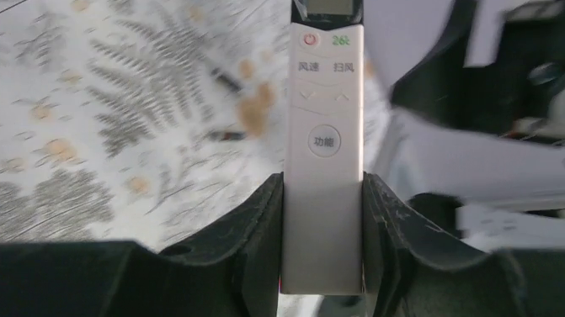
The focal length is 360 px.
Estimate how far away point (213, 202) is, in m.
0.340
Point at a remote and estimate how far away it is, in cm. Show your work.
Position in the image: (322, 268)
Endpoints: (289, 112), (362, 112)
Apparent span = 362 - 289 = 73 px
Physical span: about 2.7 cm
Depth = focal length * physical span / apparent span = 360 * 2.7 / 73 = 13.3 cm
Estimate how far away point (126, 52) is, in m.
0.291
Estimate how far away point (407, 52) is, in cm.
72.0
